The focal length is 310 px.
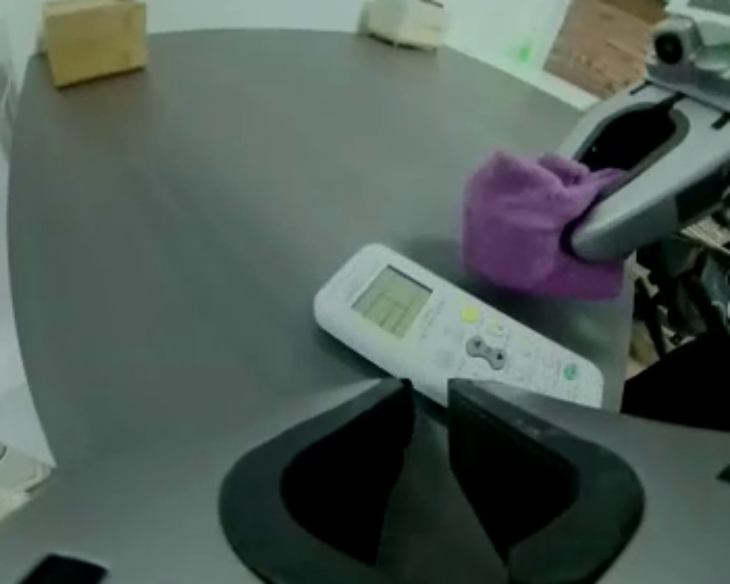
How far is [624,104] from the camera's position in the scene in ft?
0.397

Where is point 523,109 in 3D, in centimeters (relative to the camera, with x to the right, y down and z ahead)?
(31.1, -36.0, 50.3)

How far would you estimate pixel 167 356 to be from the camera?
125 millimetres

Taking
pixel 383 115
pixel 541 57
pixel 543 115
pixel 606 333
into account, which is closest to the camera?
pixel 606 333

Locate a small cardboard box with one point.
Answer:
(94, 38)

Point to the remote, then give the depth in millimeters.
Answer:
(460, 329), 132 millimeters

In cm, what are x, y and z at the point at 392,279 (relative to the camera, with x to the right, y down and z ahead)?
(1.2, -0.5, 14.1)

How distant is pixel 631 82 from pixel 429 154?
6.127 ft

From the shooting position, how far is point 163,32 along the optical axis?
0.421 metres

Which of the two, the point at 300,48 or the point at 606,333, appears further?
the point at 300,48

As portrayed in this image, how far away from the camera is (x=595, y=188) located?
11.5 cm

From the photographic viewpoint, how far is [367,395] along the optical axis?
96 mm

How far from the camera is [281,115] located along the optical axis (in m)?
0.273

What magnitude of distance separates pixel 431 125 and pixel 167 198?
0.286 metres

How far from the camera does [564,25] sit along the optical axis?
1155 millimetres

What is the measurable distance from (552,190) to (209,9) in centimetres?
71.7

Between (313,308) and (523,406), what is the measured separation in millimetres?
102

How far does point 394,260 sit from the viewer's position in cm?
14.3

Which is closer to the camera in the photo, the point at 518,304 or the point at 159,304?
the point at 159,304
